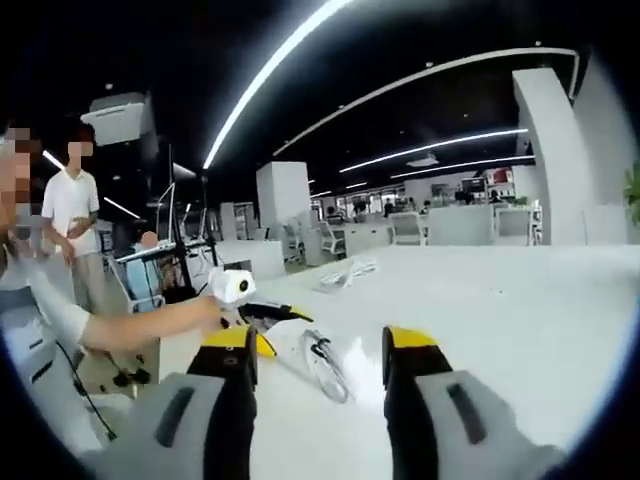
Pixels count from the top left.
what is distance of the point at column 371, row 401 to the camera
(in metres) Roughly 0.18 m
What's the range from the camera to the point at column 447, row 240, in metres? Roughly 1.14 m
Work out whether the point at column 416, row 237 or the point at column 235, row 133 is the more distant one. The point at column 235, row 133
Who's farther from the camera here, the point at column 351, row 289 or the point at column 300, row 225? The point at column 300, row 225
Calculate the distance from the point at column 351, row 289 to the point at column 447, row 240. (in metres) Roughly 0.92 m
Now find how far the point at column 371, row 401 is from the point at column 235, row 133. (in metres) Roughly 4.33 m
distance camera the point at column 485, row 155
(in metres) Roughly 3.64 m
